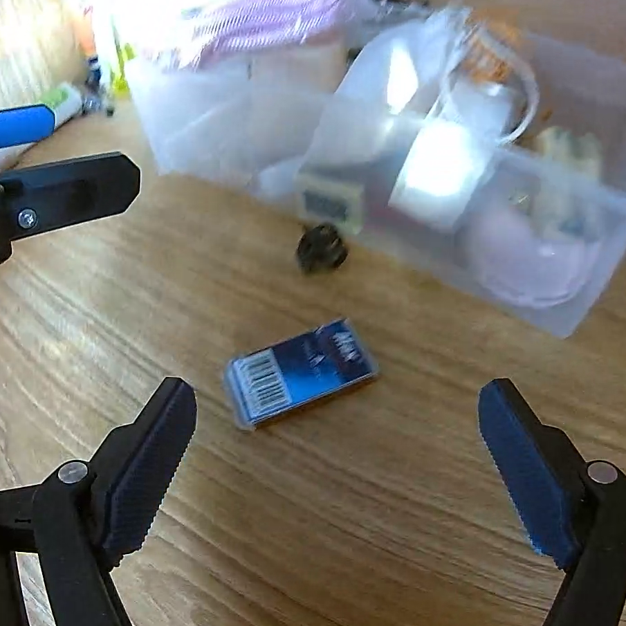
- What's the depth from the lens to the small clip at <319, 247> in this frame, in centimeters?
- 18.9 centimeters
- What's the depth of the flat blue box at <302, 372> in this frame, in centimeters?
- 14.9 centimeters
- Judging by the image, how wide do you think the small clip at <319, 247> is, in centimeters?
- 2.3 centimeters
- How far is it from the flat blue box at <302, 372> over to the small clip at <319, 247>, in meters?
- 0.062 meters
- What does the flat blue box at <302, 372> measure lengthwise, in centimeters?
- 5.2 centimeters
